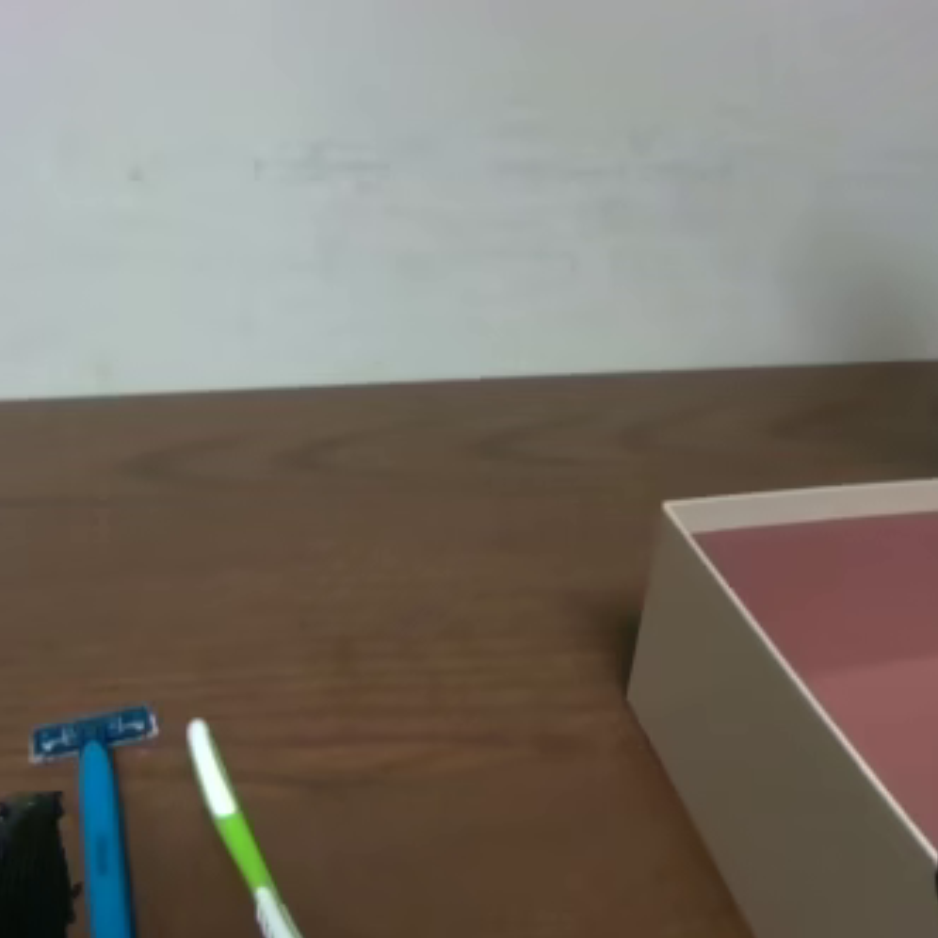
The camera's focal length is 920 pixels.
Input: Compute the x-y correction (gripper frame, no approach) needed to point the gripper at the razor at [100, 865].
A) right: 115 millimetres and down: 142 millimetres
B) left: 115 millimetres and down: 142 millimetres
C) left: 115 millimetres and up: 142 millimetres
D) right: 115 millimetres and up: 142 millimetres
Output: B)
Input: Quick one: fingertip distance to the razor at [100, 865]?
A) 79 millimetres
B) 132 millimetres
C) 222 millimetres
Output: C)
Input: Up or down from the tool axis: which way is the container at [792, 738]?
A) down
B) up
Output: A)
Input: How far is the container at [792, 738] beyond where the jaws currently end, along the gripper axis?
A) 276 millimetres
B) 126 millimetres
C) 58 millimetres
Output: B)
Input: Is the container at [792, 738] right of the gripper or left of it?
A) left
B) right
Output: B)
